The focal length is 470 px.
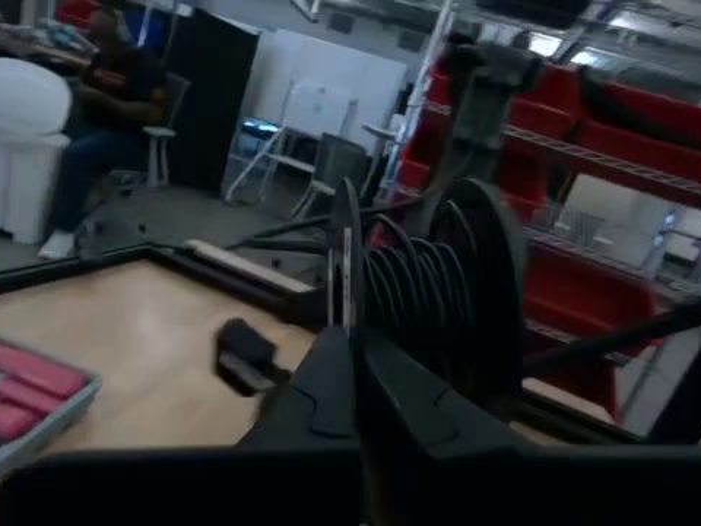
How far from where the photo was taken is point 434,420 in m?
0.065

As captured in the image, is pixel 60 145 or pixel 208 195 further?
pixel 208 195

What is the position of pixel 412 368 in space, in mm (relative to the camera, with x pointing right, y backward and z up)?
(11, -82, -18)

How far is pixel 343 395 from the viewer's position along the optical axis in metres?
0.071

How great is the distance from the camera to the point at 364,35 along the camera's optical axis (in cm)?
464.7

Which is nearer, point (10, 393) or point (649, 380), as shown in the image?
point (10, 393)

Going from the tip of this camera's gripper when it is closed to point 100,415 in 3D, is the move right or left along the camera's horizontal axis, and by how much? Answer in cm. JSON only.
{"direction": "left", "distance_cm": 19.8}

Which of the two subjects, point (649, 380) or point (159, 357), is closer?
point (159, 357)

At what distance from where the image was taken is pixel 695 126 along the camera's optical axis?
166.5cm

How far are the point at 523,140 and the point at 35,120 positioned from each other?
2.219 meters

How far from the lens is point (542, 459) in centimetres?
3.8

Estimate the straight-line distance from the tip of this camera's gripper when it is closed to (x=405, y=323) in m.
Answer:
0.023

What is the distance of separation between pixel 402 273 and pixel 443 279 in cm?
1.2

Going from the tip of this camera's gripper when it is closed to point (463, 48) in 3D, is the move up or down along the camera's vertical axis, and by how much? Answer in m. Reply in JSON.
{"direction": "up", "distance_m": 0.212}

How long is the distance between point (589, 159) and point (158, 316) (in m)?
1.611

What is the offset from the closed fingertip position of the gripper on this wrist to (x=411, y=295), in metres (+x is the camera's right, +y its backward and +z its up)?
(0.014, -0.020, 0.011)

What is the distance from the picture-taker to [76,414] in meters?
0.333

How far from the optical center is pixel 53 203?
2.440 m

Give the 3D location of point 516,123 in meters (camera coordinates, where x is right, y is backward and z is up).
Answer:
(0.585, -1.724, 0.495)

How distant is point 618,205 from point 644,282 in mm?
524

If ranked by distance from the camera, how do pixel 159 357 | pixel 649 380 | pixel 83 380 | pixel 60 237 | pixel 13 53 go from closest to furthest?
1. pixel 83 380
2. pixel 159 357
3. pixel 649 380
4. pixel 60 237
5. pixel 13 53

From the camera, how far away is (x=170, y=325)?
52.9cm

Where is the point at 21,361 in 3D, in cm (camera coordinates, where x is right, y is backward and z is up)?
(-25.4, -34.3, -7.6)

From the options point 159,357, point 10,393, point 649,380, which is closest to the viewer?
point 10,393

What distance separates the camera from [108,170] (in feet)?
8.432

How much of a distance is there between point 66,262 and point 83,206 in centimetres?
228.1

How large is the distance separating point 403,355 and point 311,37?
497.4cm
